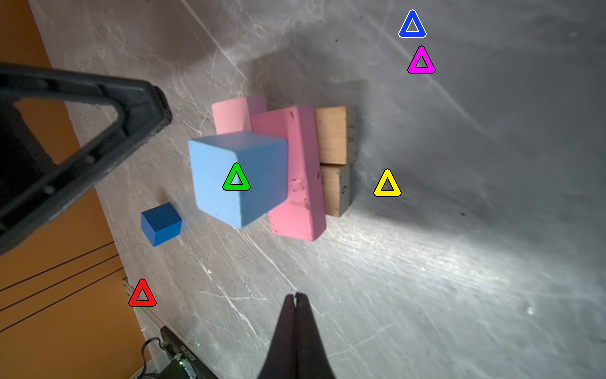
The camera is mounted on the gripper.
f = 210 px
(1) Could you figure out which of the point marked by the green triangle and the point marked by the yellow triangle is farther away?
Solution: Looks like the point marked by the yellow triangle.
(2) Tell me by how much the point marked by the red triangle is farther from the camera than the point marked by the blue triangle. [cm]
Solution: The point marked by the red triangle sits 39.0 centimeters further back.
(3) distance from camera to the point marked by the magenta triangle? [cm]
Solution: It's roughly 8.5 centimeters from the lens.
